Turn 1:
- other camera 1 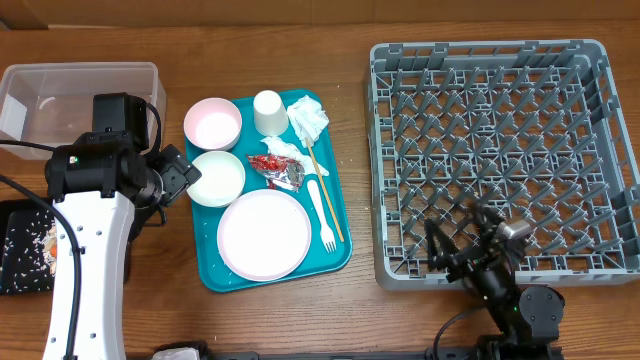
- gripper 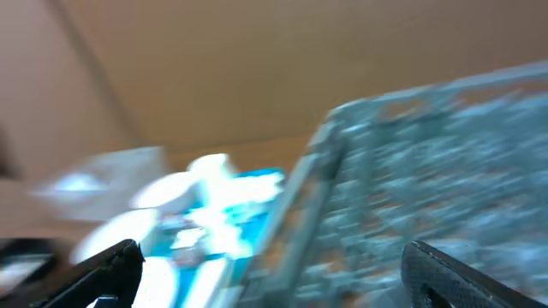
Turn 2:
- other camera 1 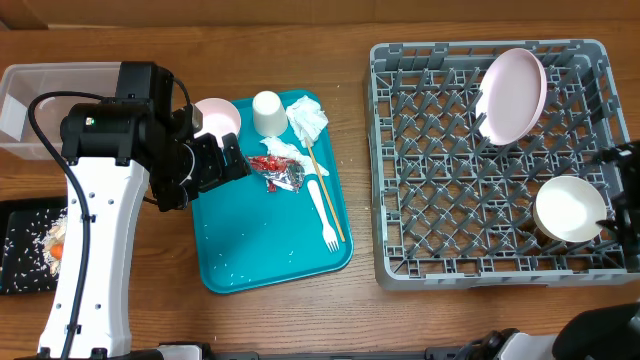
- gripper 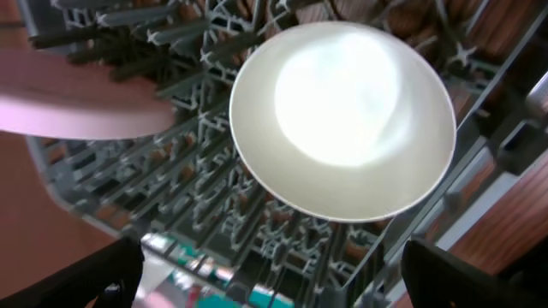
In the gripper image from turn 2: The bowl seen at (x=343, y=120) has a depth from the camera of 0.188 meters.
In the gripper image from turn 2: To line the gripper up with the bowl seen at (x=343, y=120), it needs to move 0.048 meters right.
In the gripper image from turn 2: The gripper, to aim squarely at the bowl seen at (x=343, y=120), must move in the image up.
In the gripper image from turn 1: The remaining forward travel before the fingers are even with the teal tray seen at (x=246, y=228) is 0.265 meters.
